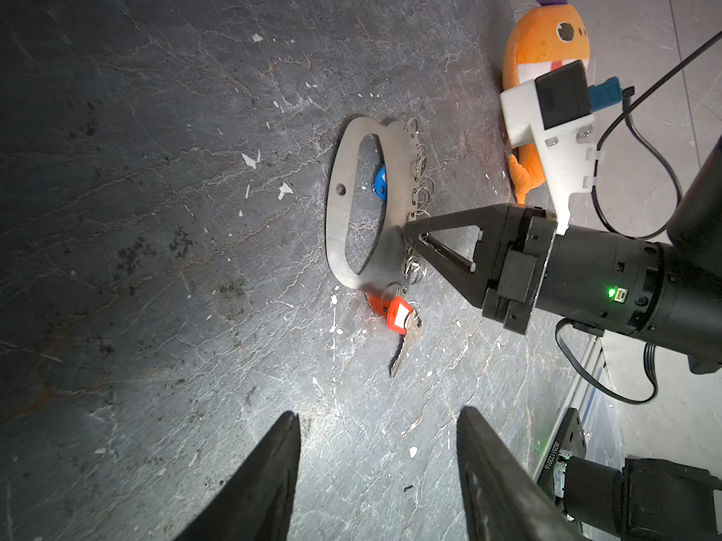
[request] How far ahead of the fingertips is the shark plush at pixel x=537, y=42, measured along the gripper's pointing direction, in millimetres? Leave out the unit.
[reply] 366
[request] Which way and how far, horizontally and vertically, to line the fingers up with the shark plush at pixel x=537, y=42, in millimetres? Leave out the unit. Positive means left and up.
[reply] (-193, 140)
